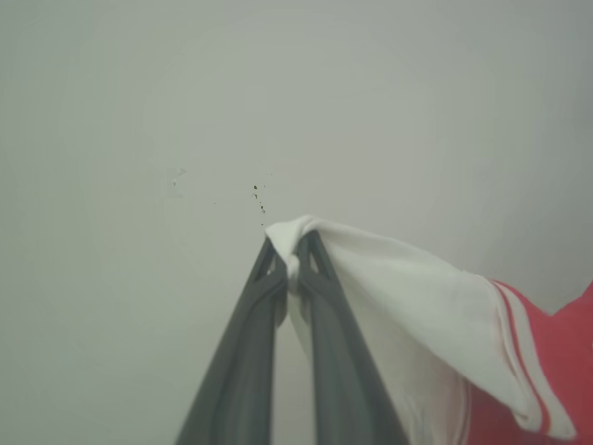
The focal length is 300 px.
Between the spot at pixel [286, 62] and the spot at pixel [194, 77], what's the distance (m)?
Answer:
About 0.117 meters, straight-line.
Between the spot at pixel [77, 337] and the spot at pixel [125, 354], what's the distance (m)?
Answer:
About 0.058 meters, straight-line.
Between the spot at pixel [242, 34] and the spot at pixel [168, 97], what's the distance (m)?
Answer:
About 0.123 meters, straight-line.
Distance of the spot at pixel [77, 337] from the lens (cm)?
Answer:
Approximately 36.2 centimeters.
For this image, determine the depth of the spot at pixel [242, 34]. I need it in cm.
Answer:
It's about 37.0 centimeters away.
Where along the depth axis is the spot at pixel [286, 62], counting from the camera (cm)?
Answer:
The depth is 38.2 centimeters.
